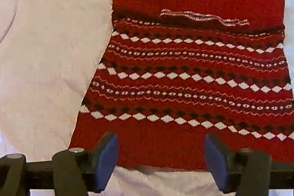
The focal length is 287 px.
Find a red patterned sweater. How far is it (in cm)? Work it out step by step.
Position in the image: (190, 77)
Opposite edges: (100, 60), (292, 93)
Apparent span = √((292 - 100)² + (93 - 60)²) = 195 px
Real span ≈ 38.9 cm
Distance = focal length × real span / apparent span = 287 × 38.9 / 195 = 57.3 cm
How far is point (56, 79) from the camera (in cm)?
53.3
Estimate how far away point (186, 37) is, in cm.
60.2
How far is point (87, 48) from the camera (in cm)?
59.2
